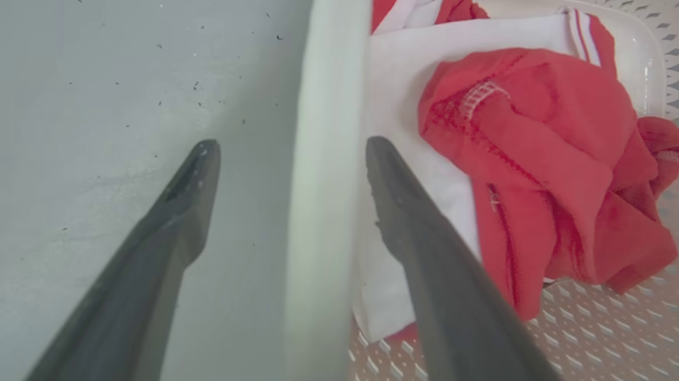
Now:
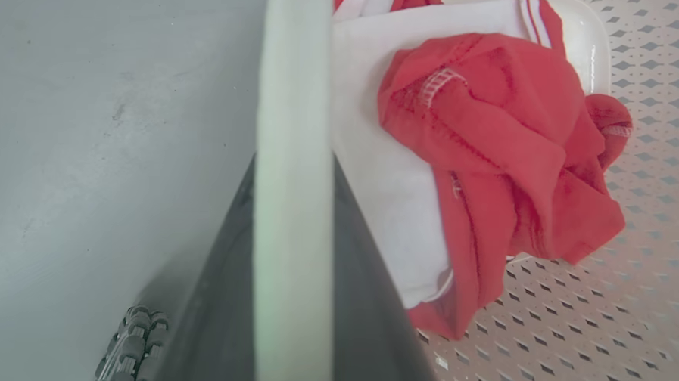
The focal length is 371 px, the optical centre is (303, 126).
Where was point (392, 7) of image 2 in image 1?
[437, 20]
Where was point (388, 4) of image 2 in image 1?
[433, 17]
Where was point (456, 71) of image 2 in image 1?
[498, 85]
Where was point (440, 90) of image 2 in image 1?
[482, 103]
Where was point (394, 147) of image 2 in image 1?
[433, 157]
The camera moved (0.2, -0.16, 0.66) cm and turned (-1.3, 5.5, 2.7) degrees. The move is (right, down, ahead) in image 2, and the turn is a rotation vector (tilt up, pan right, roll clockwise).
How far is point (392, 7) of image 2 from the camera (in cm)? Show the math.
Match in image 1: (437, 20)
Lens distortion: small
Without the rotation = (437, 20) rotated by (1.3, -5.5, -2.7) degrees = (394, 9)
Disparity in x = 394 - 392 = 2 px, too small to triangulate
Depth by eye ≈ 18.4 cm
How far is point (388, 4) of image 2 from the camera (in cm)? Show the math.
Match in image 1: (433, 17)
Lens distortion: small
Without the rotation = (433, 17) rotated by (1.3, -5.5, -2.7) degrees = (390, 6)
Disparity in x = 390 - 388 = 2 px, too small to triangulate
Depth by eye ≈ 18.3 cm
